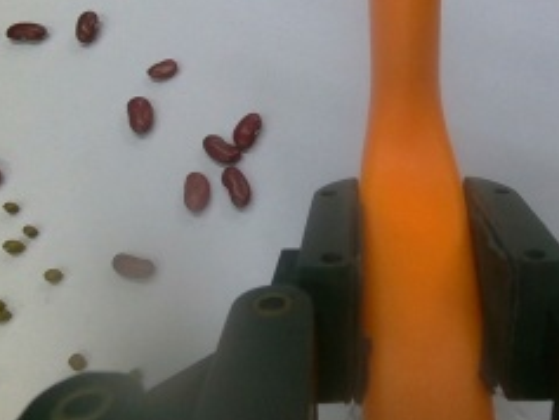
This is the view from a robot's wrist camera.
The range from the camera to the surface at 31,281 is 7 in.
The surface at 246,256 and the surface at 173,418 differ in depth, and the closer of them is the surface at 173,418.
The distance from the camera to the surface at 123,126 comes out to 8 in.
Given the surface at 147,407 and the surface at 310,182, the farther one from the lens is the surface at 310,182.
The depth of the surface at 227,156 is 7 in.
The real-world distance between the surface at 123,126 and the surface at 147,407 is approximately 6 in.
